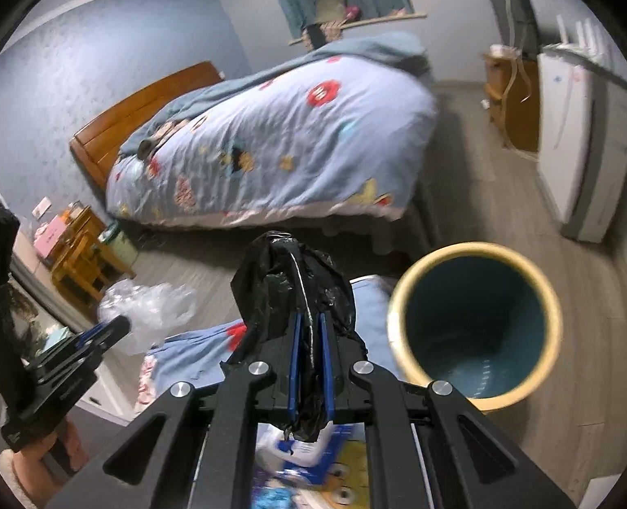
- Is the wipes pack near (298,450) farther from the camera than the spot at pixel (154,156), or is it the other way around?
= spot at pixel (154,156)
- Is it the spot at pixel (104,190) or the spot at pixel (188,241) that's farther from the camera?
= spot at pixel (104,190)
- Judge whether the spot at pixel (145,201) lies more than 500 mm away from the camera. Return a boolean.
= True
